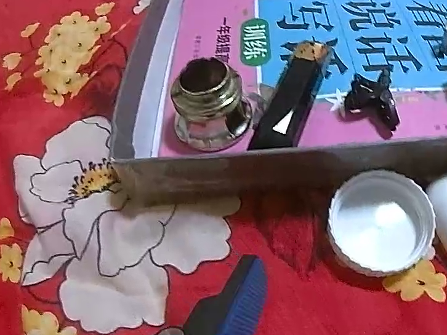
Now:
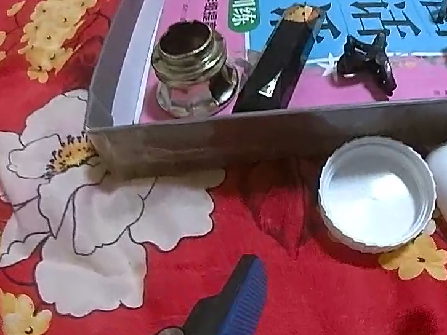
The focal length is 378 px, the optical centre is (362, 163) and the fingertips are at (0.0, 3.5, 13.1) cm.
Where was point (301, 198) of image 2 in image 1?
[311, 225]
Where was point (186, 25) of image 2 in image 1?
[204, 62]
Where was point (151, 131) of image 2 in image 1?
[174, 164]
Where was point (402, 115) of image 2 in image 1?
[405, 151]
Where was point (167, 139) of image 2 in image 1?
[186, 171]
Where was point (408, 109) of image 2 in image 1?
[410, 146]
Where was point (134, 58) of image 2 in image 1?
[151, 89]
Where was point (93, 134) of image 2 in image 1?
[117, 164]
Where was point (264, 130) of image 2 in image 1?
[278, 164]
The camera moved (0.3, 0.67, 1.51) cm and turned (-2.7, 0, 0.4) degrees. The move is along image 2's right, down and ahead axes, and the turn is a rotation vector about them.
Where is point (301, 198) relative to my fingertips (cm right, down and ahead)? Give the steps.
Same point in image 1: (311, 225)
Lens distortion: small
Corrected for the turn = (311, 225) rotated by (2.7, 0, -0.4) degrees = (312, 207)
Shift in x = 312 - 301 = 11 px
Pixels from centre = 312 - 362 = -50 px
Depth = (focal length × move right - pixels from centre × move ahead) / shift = (378 × 0.3 - (-50) × 1.51) / 11 = (113.4 - (-75.5)) / 11 = 188.9 / 11 = 17.2 cm
Right of the camera = (x - centre x) × depth / focal length = (301 - 362) × 17.2 / 378 = -2.8 cm
Down from the camera = (y - centre y) × depth / focal length = (198 - 163) × 17.2 / 378 = 1.6 cm
From the fingertips = (right, down, depth) - fingertips = (-2.8, 1.6, 17.2) - (0.0, 3.5, 13.1) = (-2.8, -1.9, 4.1) cm
Between the fingers? no
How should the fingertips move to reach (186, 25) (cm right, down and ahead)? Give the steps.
Same point in image 1: (204, 62)
Lens distortion: too large to triangulate
Estimated depth ≈ 15.5 cm
Right of the camera ≈ -8.2 cm
Down from the camera ≈ -6.5 cm
From the fingertips = (right, down, depth) - fingertips = (-8.2, -6.5, 15.5) - (0.0, 3.5, 13.1) = (-8.2, -10.0, 2.4) cm
Between the fingers? no
